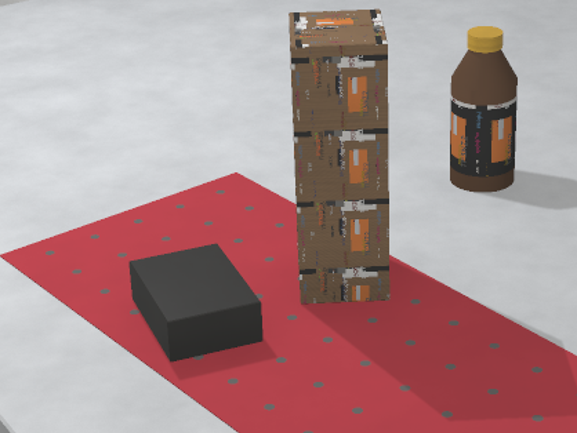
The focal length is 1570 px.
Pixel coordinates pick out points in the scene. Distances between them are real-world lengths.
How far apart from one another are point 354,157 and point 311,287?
0.367 ft

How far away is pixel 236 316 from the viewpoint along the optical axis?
1132 mm

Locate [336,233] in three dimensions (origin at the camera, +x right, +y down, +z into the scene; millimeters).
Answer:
(35, 13, 1170)

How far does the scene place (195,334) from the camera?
1126 millimetres

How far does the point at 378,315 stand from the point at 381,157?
4.80 inches

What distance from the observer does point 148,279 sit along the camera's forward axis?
3.839ft

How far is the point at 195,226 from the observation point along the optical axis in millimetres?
1320

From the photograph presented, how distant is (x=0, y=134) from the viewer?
151.3 cm

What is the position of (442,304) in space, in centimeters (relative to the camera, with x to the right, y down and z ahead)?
(11.7, 6.6, 118.9)

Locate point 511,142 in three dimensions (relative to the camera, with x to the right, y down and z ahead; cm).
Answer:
(19.2, -6.4, 135.2)

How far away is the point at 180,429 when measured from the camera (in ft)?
3.457

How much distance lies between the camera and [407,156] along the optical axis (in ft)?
4.703

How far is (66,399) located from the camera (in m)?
1.092

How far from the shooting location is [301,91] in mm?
1118
